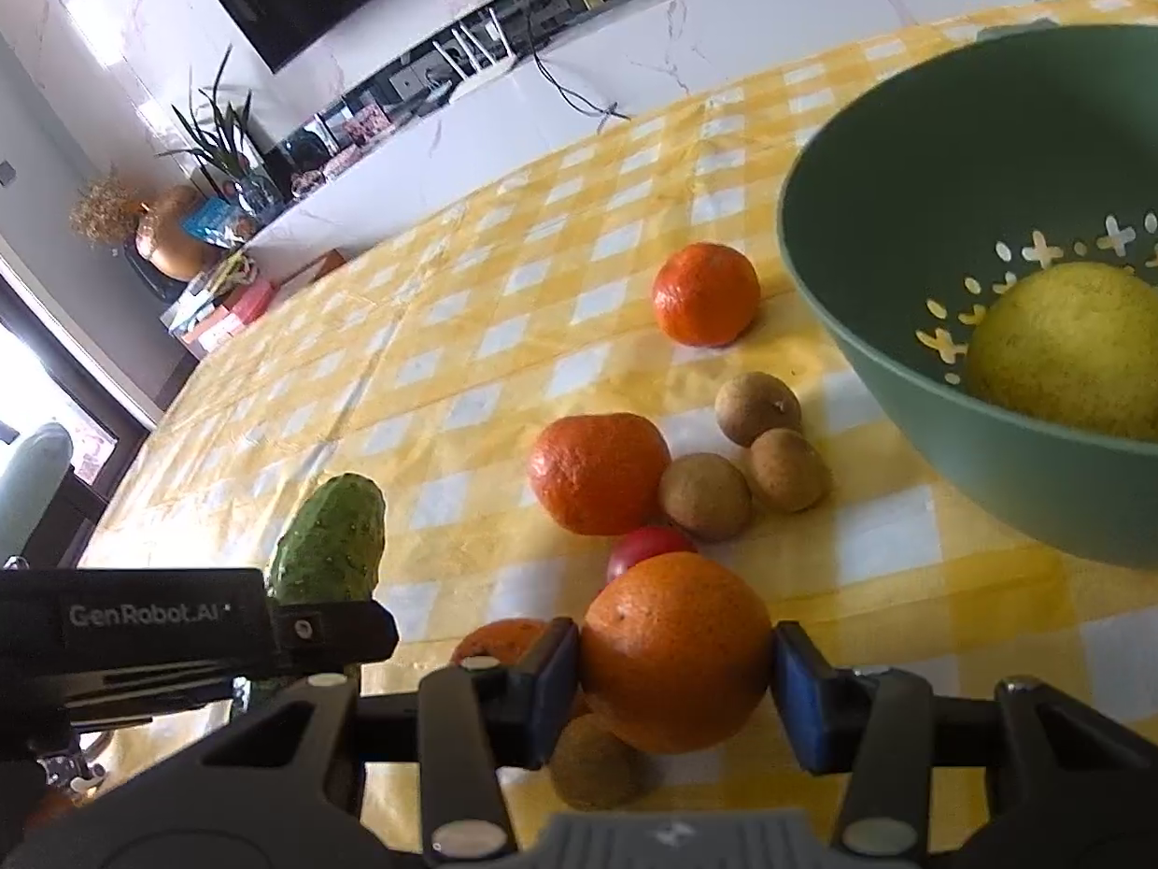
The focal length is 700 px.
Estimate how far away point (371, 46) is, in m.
1.67
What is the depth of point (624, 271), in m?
0.36
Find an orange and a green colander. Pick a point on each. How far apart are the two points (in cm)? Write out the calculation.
Orange: pixel (676, 650), depth: about 12.5 cm
Green colander: pixel (894, 365), depth: about 12.1 cm
Offset across the image: about 6.5 cm
Depth offset = 12.5 - 12.1 = 0.4 cm
Straight-line distance = sqrt(offset across the image^2 + depth offset^2) = sqrt(6.5^2 + 0.4^2) = 6.5 cm
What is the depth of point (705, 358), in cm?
28.1
